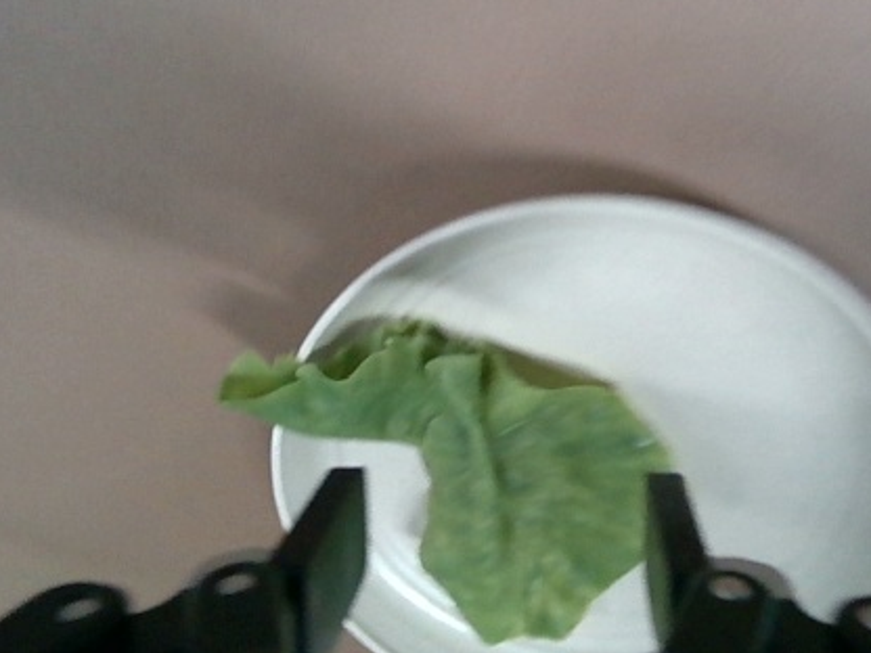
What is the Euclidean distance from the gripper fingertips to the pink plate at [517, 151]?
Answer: Not in this picture.
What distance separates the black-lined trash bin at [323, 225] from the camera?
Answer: Not in the image.
does the lettuce at [507, 471] fall within 20 cm of gripper tips
Answer: Yes.
Point to the plate.
Answer: [779, 388]
